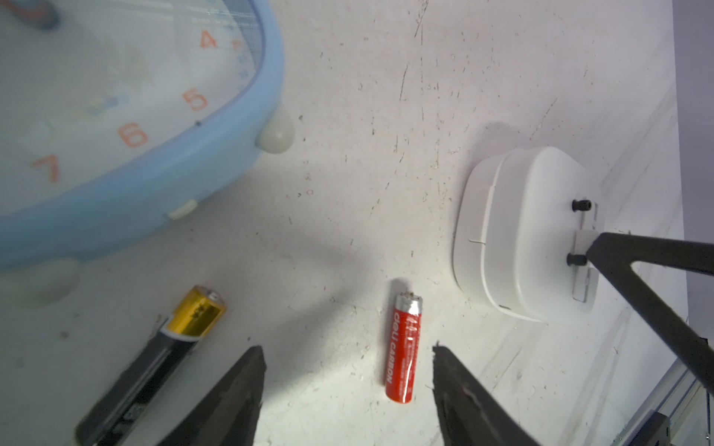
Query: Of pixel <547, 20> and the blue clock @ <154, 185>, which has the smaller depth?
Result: the blue clock @ <154, 185>
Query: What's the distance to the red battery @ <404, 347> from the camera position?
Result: 12.7cm
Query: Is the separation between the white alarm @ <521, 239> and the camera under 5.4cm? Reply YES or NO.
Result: NO
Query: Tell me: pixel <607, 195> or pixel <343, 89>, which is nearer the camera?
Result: pixel <343, 89>
